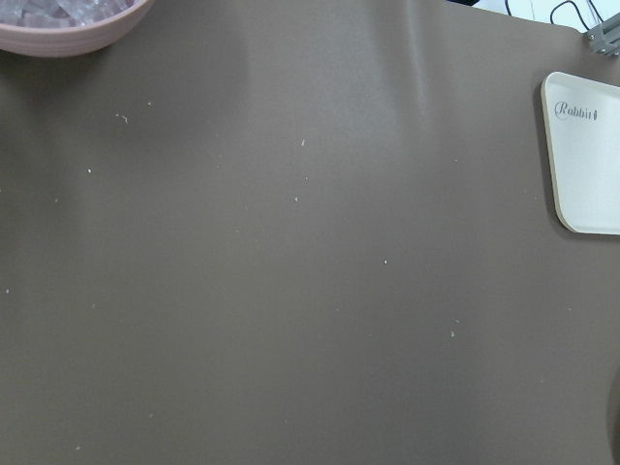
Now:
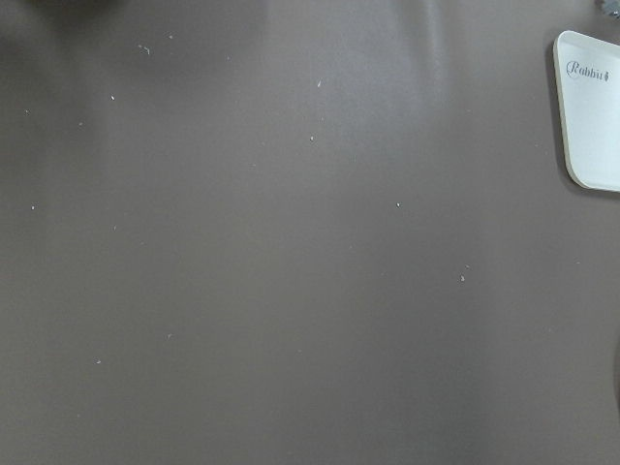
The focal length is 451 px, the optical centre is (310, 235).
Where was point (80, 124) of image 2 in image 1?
[57, 200]
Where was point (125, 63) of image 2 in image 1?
[103, 134]
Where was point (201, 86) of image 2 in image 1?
[181, 153]
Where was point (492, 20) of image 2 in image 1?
[479, 65]
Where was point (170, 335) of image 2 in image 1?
[150, 415]
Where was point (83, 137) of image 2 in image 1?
[60, 213]
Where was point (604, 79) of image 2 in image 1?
[592, 118]
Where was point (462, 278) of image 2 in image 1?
[452, 334]
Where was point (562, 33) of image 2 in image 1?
[550, 74]
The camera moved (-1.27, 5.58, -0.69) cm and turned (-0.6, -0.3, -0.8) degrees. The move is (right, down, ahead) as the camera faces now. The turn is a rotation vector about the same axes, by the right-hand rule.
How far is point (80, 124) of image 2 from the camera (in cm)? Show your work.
Same point in image 1: (57, 200)
Lens distortion: small
With the camera's turn undone = (57, 200) rotated by (0.6, 0.3, 0.8) degrees = (60, 192)
Disparity in y = 192 − 124 = 68 px
Pixels from centre = 192 − 235 = -43 px
Depth = (focal length × move down − pixels from centre × move ahead) ÷ disparity = (451 × 5.58 − (-43) × (-0.69)) ÷ 68 = (2516.58 − 29.67) ÷ 68 = 2486.91 ÷ 68 = 36.6 cm
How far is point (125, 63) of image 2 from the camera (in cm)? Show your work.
Same point in image 1: (103, 134)
Lens distortion: small
With the camera's turn undone = (103, 134) rotated by (0.6, 0.3, 0.8) degrees = (107, 126)
Disparity in y = 126 − 63 = 63 px
Pixels from centre = 126 − 235 = -109 px
Depth = (focal length × move down − pixels from centre × move ahead) ÷ disparity = (451 × 5.58 − (-109) × (-0.69)) ÷ 63 = (2516.58 − 75.21) ÷ 63 = 2441.37 ÷ 63 = 38.8 cm
